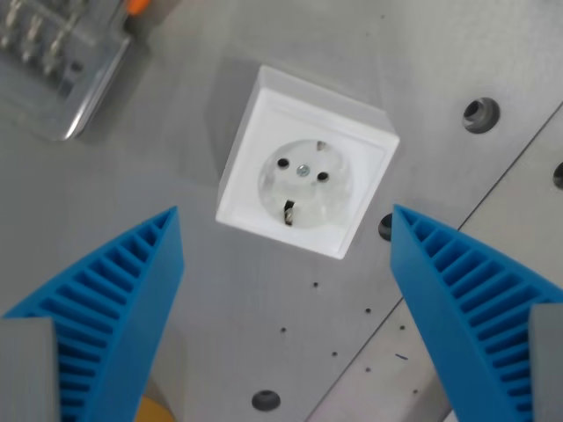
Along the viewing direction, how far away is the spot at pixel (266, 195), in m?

about 0.23 meters

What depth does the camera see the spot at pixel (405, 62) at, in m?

about 0.25 meters

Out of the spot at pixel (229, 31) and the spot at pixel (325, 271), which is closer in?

the spot at pixel (229, 31)

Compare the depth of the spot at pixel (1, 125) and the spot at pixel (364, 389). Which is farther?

the spot at pixel (364, 389)

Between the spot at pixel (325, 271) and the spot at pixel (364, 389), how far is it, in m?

about 0.09 meters

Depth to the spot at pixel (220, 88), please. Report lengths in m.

about 0.25 meters

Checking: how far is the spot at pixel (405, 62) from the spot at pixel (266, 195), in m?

about 0.09 meters

